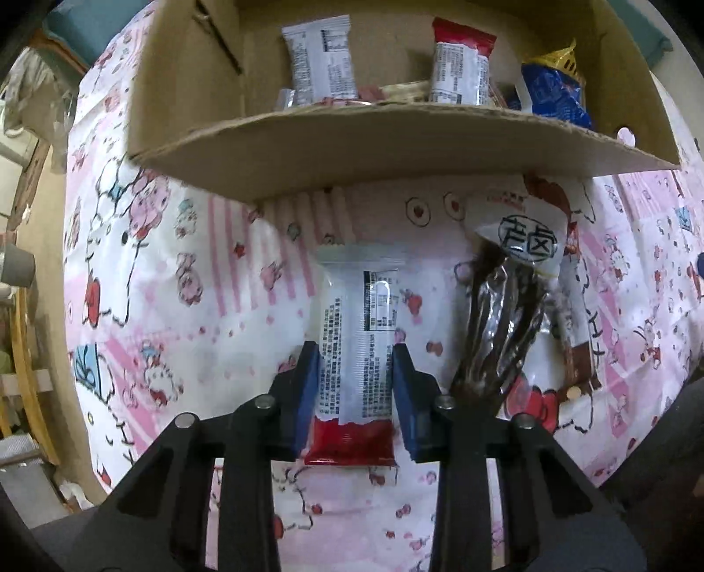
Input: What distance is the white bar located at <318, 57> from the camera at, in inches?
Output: I'd estimate 4.6 in.
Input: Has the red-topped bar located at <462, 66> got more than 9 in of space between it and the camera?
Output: no
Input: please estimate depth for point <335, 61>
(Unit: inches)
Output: Depth: 4.7 in.
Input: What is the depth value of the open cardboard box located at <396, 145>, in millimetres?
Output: Close to 77 mm.
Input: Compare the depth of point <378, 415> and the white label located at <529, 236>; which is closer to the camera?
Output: Going with point <378, 415>.
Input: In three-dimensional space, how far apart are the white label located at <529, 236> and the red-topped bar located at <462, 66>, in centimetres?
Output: My estimate is 10.8 cm.
